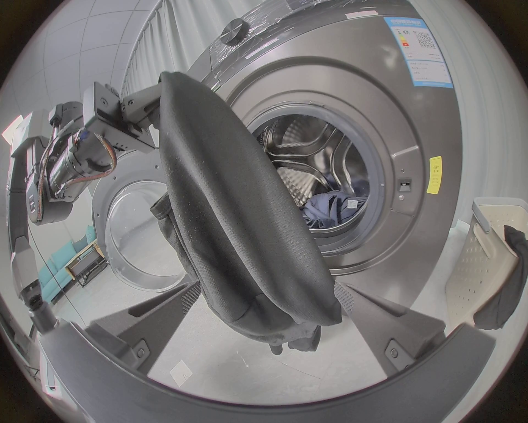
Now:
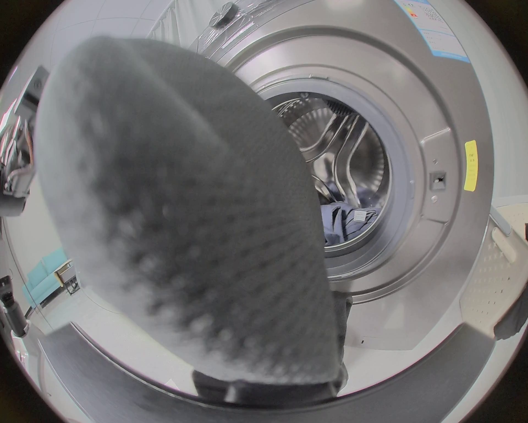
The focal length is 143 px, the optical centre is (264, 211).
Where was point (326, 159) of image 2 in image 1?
[325, 152]
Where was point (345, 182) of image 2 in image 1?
[342, 173]
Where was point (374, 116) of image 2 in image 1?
[356, 136]
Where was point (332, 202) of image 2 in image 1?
[330, 191]
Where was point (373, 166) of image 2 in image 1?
hidden
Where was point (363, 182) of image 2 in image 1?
[359, 173]
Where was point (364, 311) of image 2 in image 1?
[352, 281]
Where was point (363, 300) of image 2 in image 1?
[350, 271]
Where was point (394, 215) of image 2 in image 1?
[370, 207]
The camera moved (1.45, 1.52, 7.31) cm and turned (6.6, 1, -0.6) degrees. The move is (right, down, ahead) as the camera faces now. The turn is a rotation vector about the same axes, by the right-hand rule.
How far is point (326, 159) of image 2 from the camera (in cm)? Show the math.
In image 1: (325, 152)
Lens distortion: too large to triangulate
Estimated depth ≈ 40.8 cm
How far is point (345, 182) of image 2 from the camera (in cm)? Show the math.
In image 1: (342, 173)
Lens distortion: too large to triangulate
Estimated depth ≈ 40.6 cm
